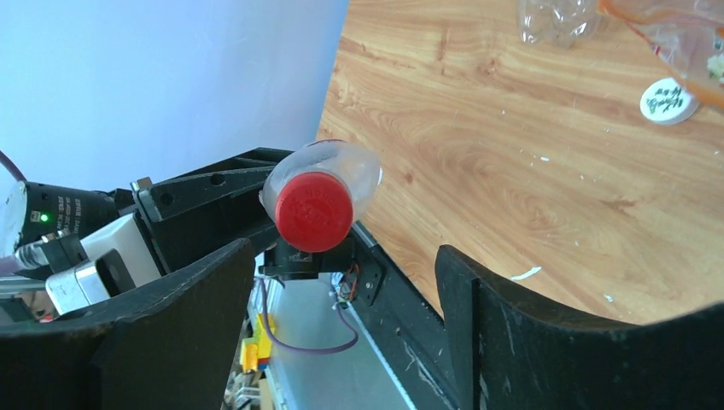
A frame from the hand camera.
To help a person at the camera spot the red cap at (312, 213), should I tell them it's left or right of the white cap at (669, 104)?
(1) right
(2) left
(2) left
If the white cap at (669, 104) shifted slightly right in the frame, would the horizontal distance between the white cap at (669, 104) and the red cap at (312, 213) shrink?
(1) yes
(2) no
(2) no
